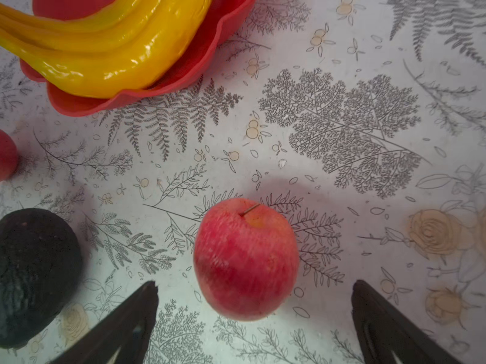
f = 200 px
- Forward gap along the tool axis between gripper tips and the apple seen at (245, 247)?
- approximately 17mm
- How far left or right of the fingertips is the dark bumpy oval fruit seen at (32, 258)?
- left by 159mm
- How much do I need to move up or down, in my own frame, to center the gripper on the apple seen at (245, 247)?
- up by 10mm
- how far till the fingertips are even with the dark bumpy oval fruit
- approximately 47mm
- what's the side-to-side gap from the fingers to the apple seen at (245, 247)
- left by 4mm
